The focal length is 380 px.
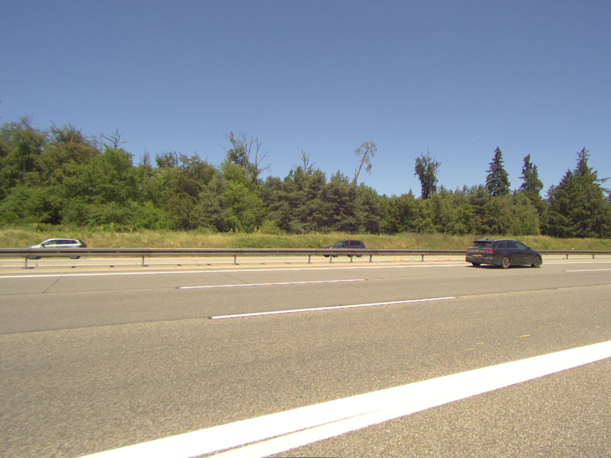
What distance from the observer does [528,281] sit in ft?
39.6

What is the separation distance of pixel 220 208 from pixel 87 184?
19098 millimetres

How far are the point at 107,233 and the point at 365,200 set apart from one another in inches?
1915

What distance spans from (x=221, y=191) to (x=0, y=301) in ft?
174

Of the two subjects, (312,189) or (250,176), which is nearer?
(312,189)

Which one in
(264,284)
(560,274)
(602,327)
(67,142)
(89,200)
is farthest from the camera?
(67,142)

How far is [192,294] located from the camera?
27.4ft

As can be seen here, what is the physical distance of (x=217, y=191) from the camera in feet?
199

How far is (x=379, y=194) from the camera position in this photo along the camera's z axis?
7683 cm

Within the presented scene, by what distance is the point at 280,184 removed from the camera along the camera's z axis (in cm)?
7207

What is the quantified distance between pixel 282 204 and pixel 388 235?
2229cm

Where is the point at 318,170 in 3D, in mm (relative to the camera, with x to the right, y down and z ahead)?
(2424, -10414, 69806)

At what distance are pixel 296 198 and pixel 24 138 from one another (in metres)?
49.7

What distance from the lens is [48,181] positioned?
54.3m

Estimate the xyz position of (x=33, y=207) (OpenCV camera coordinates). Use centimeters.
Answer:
(-3731, -279, 5180)

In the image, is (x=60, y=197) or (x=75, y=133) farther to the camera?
(x=75, y=133)

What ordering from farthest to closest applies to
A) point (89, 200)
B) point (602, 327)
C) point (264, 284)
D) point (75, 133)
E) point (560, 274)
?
point (75, 133) > point (89, 200) > point (560, 274) > point (264, 284) > point (602, 327)

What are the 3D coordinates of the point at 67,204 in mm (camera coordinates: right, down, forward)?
(-32668, -3303, 51750)

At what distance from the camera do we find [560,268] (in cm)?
1761

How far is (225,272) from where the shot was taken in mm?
12571

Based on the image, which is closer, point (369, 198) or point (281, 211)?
point (281, 211)

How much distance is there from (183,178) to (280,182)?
18133mm

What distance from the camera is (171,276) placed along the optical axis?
36.9 feet
